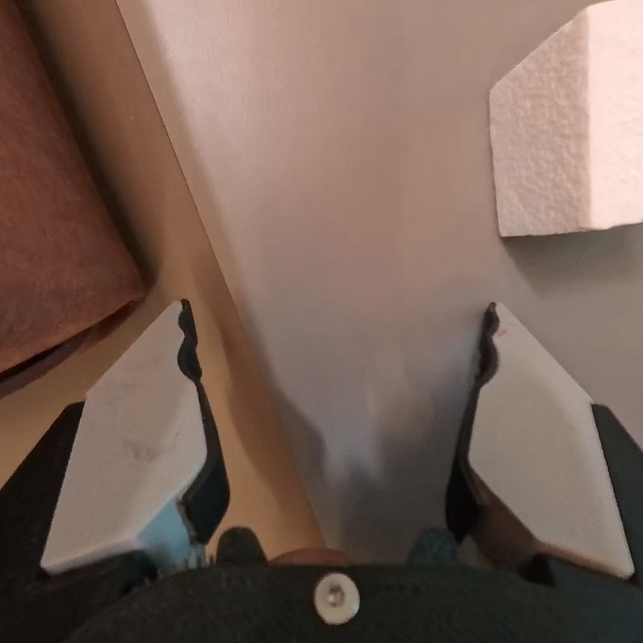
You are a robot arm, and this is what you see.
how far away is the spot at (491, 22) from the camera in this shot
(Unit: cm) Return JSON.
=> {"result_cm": 12.9}
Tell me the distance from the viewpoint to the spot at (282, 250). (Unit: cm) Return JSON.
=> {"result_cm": 13.9}
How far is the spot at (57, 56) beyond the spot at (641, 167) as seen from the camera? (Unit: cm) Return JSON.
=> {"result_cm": 6.2}
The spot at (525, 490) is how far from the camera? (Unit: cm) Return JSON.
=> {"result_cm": 6.5}
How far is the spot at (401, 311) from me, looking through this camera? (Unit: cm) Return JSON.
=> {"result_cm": 14.5}
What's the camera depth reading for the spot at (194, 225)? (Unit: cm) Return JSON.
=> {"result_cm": 16.6}
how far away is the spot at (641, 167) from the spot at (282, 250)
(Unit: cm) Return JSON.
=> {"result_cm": 10.5}
